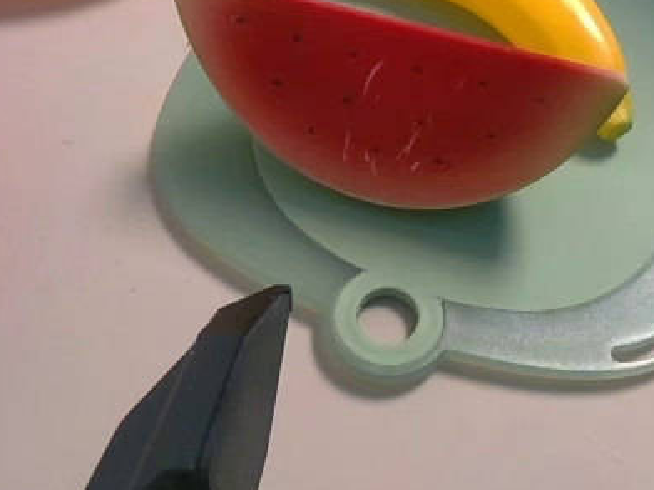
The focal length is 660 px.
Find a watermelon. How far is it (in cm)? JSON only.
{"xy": [402, 114], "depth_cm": 17.8}
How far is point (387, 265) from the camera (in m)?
0.195
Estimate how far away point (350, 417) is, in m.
0.176
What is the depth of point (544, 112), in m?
0.170
